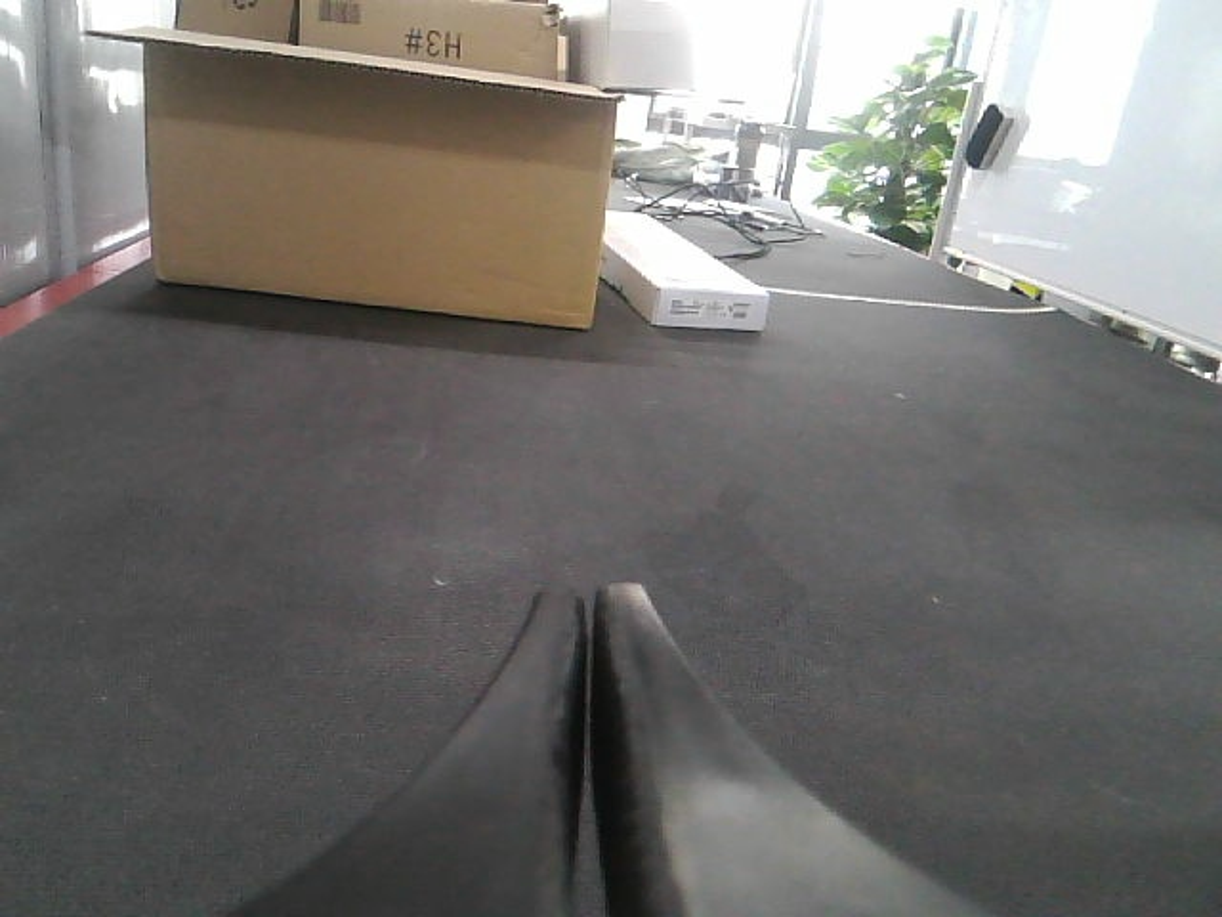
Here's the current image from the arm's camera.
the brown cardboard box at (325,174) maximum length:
45 centimeters
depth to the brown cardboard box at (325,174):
93 centimeters
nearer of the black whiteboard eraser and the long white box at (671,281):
The long white box
